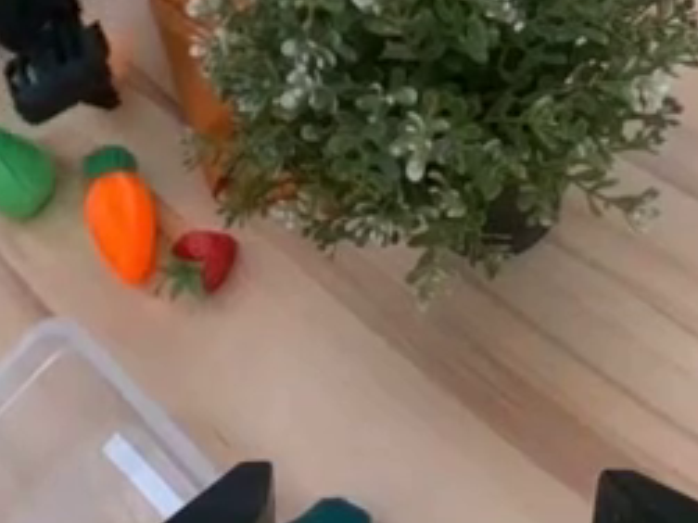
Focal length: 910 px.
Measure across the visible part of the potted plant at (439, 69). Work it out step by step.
Physical span ≈ 17.1 cm
Opposite edges: (204, 69), (685, 69)
Apparent span = 685 − 204 = 481 px
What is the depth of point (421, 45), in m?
0.291
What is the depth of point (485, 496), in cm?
40.0
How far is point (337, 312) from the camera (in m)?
0.469
